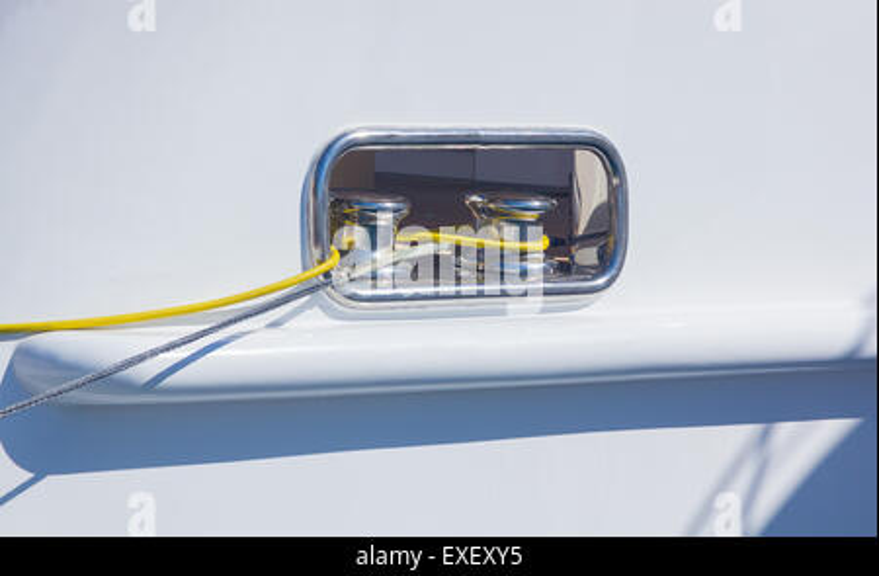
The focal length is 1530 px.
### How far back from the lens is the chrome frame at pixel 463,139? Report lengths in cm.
208.0 centimetres

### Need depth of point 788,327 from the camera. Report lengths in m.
2.182 metres

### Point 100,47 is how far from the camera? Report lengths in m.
1.982 metres

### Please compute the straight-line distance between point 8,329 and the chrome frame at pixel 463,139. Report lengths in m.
0.658 metres

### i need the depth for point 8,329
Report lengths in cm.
202.4 centimetres

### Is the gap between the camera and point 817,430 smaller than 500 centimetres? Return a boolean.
True

